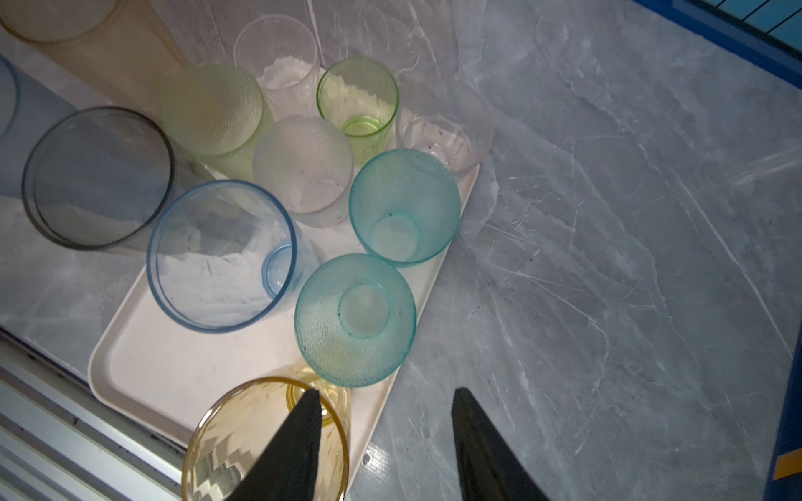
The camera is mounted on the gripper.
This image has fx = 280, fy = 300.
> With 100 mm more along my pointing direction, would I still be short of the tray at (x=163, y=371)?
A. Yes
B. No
A
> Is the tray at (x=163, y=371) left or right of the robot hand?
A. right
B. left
B
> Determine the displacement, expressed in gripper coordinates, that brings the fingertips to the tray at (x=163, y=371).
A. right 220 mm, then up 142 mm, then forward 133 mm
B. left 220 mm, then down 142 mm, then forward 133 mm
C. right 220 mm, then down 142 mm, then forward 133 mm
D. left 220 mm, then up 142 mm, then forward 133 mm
B
